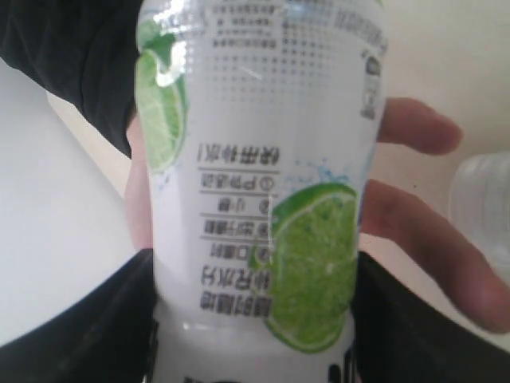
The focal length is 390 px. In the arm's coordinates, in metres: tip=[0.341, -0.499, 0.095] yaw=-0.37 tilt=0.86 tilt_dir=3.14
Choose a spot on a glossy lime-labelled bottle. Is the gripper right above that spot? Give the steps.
Glossy lime-labelled bottle: pixel (255, 183)
Spot straight below the gripper: (355, 207)
Offset right in the picture: about 0.008 m, ignoring height (the point only appears left of the landing spot because of the viewpoint)
Offset up in the picture: about 0.046 m
Picture right, in the arm's axes = (cos(yaw), sin(yaw)) = (cos(-0.37), sin(-0.37)) = (0.932, -0.362)
Picture up, in the arm's axes = (-sin(yaw), cos(yaw)) = (0.362, 0.932)
Move = offset right * picture right + offset up * picture up = 0.008 * (0.932, -0.362) + 0.046 * (0.362, 0.932) = (0.024, 0.040) m
Target = tip + move = (0.341, -0.499) + (0.024, 0.040) = (0.365, -0.459) m
Length of the move = sqrt(0.024^2 + 0.040^2) = 0.047 m
Lined up (within 0.02 m)? 0.047 >= 0.02, so no
